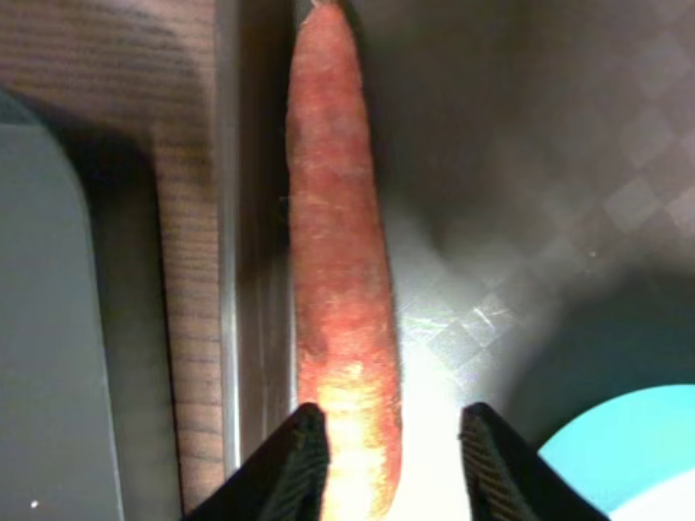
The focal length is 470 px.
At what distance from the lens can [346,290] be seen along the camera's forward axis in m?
0.106

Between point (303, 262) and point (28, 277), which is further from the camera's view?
point (28, 277)

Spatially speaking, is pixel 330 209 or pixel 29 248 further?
pixel 29 248

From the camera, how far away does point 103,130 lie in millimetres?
127

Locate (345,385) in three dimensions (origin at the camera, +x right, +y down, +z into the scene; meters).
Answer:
(0.000, 0.029, 0.109)

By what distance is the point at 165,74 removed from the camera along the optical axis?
122 mm

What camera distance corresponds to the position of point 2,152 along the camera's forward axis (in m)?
0.128

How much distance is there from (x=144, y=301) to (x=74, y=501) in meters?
0.081

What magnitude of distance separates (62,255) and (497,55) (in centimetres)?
12.6

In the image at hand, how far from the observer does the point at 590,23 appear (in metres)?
0.110

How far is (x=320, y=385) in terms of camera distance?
11.1 cm

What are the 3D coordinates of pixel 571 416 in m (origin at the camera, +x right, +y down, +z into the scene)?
(0.068, 0.047, 0.136)

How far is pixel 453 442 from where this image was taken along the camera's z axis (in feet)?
0.463

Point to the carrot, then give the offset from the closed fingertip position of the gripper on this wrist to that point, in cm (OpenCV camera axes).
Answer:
(340,248), offset (-0.9, -3.7, 1.0)

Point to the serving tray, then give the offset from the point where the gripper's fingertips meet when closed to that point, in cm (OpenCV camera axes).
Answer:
[618,172], offset (6.4, -5.7, 2.4)

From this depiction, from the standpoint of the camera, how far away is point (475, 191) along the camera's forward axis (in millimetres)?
122

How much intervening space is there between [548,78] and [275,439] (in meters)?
0.104

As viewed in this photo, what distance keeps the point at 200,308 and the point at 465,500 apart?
101 mm

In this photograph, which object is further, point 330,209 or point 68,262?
point 68,262
